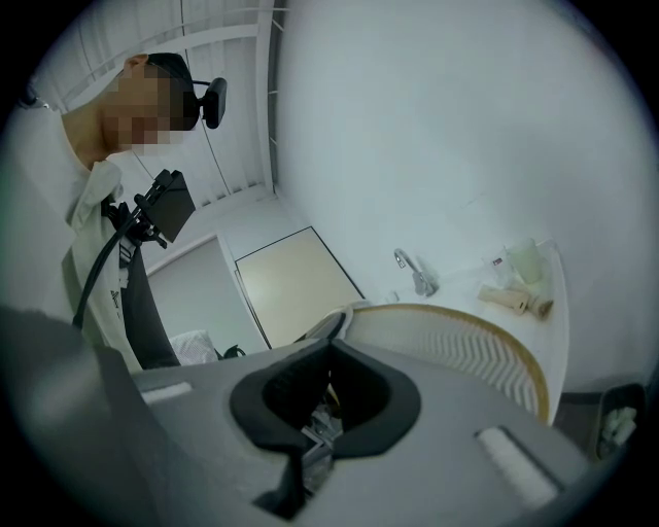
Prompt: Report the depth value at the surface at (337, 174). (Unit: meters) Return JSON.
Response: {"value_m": 0.898}

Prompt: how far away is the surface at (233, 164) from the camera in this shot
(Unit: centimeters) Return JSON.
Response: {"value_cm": 145.7}

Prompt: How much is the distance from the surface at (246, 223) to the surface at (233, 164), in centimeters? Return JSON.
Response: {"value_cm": 77.1}

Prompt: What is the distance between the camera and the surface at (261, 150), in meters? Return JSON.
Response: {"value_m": 1.412}

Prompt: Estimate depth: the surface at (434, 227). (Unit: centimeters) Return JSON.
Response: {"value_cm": 54.9}

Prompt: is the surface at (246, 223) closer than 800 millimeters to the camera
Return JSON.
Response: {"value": false}

